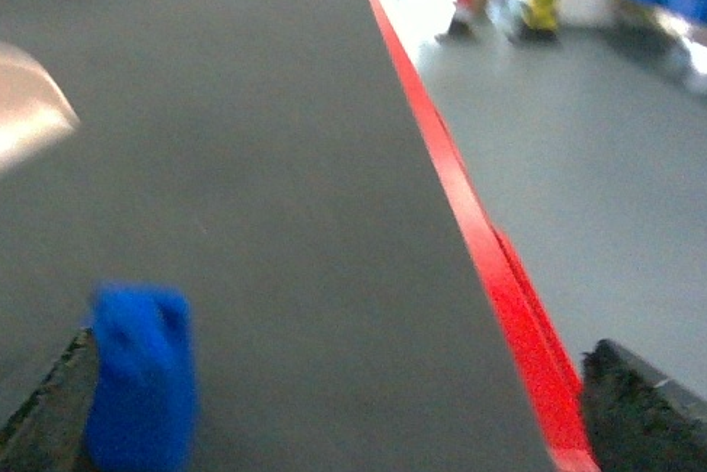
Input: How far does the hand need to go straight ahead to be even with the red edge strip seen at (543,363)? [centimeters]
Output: 18.3 cm.
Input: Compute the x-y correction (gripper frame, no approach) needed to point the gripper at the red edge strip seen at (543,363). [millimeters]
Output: Right by 149 mm / down by 196 mm.
